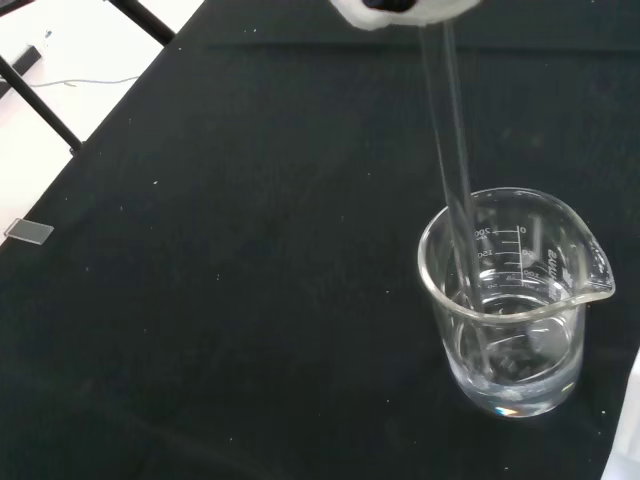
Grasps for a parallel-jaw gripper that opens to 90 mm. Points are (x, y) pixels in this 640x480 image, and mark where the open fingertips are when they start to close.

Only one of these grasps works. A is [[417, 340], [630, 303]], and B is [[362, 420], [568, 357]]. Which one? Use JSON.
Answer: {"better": "A", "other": "finger_hits_object"}

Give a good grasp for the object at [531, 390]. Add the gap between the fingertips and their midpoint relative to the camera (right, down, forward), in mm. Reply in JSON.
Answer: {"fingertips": [[409, 291], [626, 280]], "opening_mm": 90, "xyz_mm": [83, 20, 268]}

